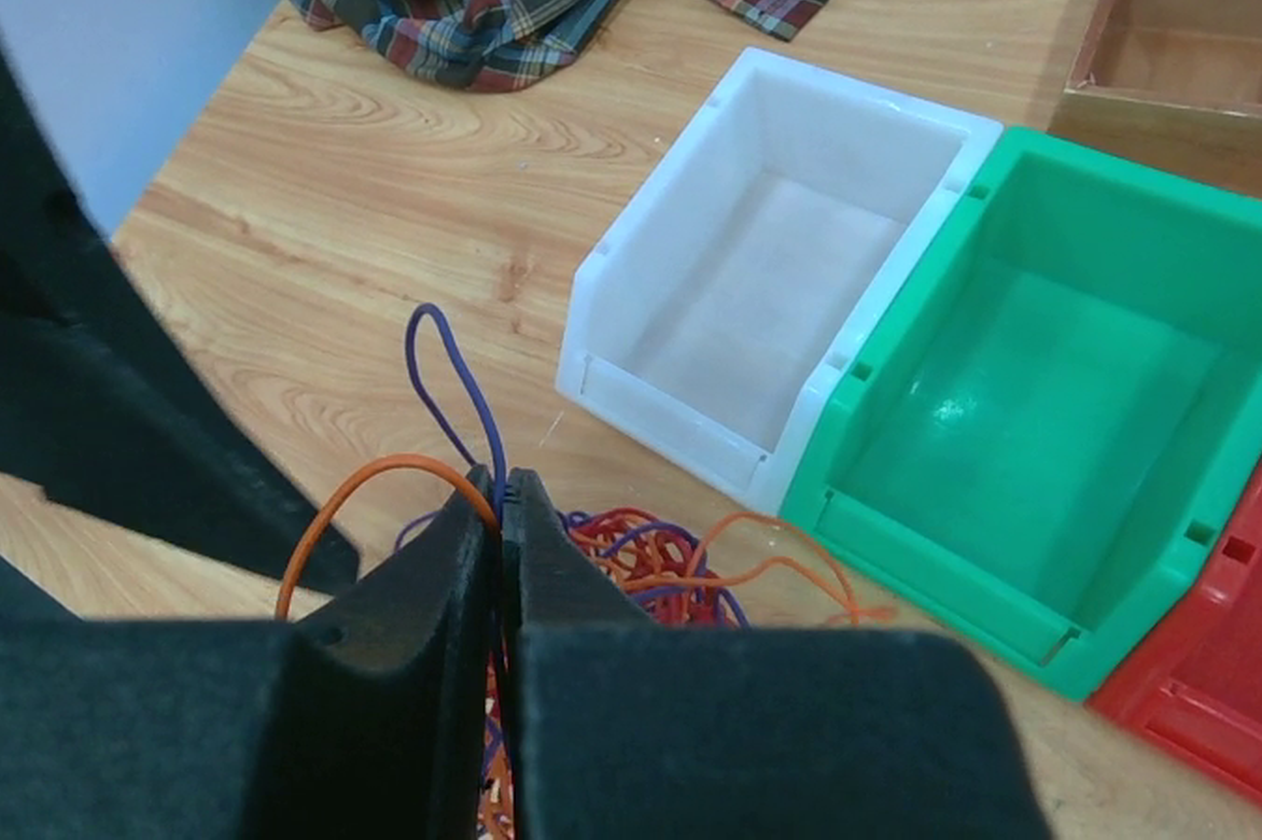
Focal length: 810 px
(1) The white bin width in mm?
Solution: 118
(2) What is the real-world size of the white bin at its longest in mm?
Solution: 184
